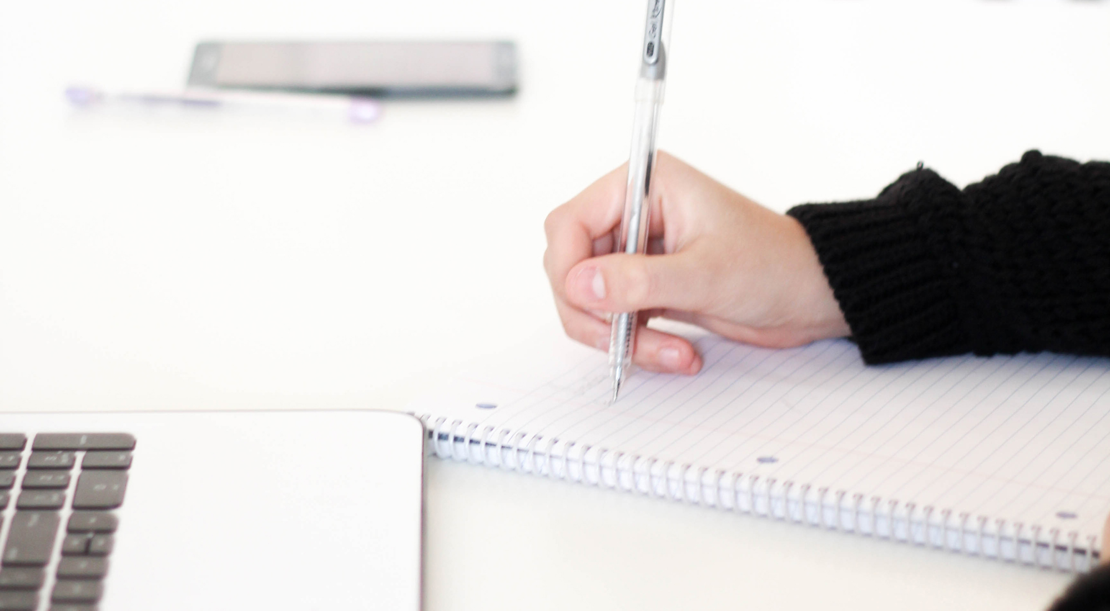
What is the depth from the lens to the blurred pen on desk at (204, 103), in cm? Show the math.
Edges: (65, 93), (381, 111)
Physical span across the view ≈ 15.5 cm
Apparent span = sqrt((381 - 65)^2 + (111 - 93)^2) = 317 px
Focal length ≈ 2420 px
Depth = focal length * physical span / apparent span = 2420 * 15.5 / 317 = 118.3 cm
